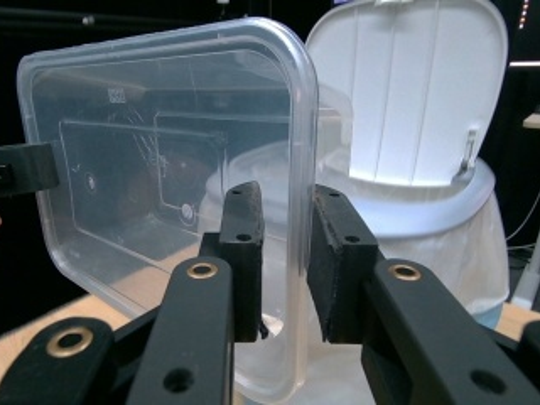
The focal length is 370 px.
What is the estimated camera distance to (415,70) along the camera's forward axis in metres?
0.304

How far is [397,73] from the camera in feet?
1.026

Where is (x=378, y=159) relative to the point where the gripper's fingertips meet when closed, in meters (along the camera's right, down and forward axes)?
(0.095, -0.046, 0.226)

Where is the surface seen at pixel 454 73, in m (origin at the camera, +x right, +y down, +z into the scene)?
(0.142, -0.099, 0.287)

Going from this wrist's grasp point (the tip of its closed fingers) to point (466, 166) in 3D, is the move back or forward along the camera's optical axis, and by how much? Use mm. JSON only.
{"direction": "forward", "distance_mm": 180}

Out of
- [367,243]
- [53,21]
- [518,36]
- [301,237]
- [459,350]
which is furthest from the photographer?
[518,36]

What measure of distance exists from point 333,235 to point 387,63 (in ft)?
0.912

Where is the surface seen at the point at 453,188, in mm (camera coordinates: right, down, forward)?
(146, -12, 300)

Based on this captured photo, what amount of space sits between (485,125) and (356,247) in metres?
0.260

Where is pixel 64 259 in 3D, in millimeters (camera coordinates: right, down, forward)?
(-128, 35, 222)

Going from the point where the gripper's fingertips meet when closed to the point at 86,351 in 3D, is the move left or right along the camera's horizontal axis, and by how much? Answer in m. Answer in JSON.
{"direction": "left", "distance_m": 0.030}

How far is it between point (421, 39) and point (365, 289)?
0.282 m

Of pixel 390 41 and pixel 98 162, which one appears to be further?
pixel 390 41

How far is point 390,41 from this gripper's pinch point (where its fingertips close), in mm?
260

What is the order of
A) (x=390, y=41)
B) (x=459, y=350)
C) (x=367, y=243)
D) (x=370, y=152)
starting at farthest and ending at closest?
(x=370, y=152) → (x=390, y=41) → (x=367, y=243) → (x=459, y=350)

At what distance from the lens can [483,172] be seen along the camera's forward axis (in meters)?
0.281

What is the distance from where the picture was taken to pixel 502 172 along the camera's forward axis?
183.8cm

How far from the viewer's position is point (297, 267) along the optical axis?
9.9 cm

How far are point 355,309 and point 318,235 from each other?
20 millimetres

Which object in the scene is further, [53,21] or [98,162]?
[53,21]

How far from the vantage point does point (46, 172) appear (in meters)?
0.185

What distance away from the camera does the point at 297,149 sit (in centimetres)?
9.1

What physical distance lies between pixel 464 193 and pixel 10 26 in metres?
1.022

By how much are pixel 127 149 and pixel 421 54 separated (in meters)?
0.240

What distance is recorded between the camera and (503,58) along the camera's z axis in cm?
26.6

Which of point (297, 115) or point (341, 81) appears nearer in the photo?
point (297, 115)

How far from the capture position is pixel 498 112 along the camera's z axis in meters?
1.788
